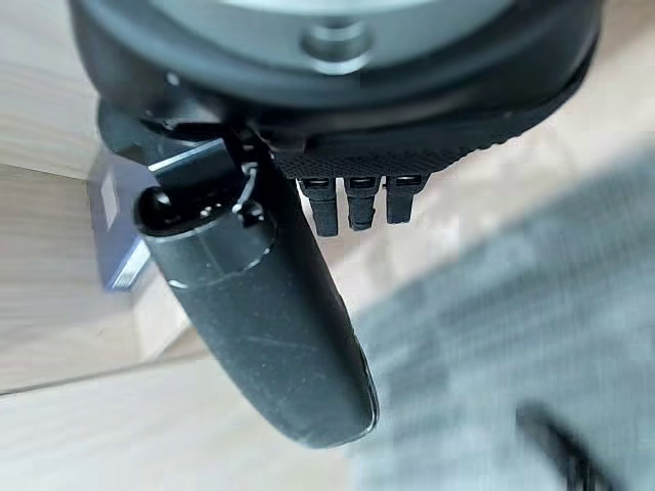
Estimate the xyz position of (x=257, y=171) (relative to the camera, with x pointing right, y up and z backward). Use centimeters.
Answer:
(-1.3, 1.6, -6.0)

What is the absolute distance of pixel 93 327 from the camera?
0.416 metres

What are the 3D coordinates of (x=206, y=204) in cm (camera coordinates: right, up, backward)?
(-2.3, 1.0, -6.0)

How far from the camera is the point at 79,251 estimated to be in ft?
1.462

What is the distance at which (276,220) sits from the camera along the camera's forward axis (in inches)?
2.41

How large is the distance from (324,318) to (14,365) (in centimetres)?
45.1

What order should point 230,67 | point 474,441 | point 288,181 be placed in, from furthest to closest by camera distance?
point 474,441 → point 288,181 → point 230,67

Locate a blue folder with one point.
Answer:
(107, 220)

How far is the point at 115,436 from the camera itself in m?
0.381

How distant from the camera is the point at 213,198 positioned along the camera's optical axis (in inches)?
2.37

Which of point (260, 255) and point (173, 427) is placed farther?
point (173, 427)

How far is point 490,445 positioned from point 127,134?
0.698 metres

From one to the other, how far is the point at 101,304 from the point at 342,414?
1.548 ft

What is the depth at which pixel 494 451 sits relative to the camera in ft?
1.815

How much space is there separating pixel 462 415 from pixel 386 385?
15.3 cm

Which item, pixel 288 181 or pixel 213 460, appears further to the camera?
pixel 213 460

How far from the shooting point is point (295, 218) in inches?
2.64

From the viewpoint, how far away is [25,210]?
423mm
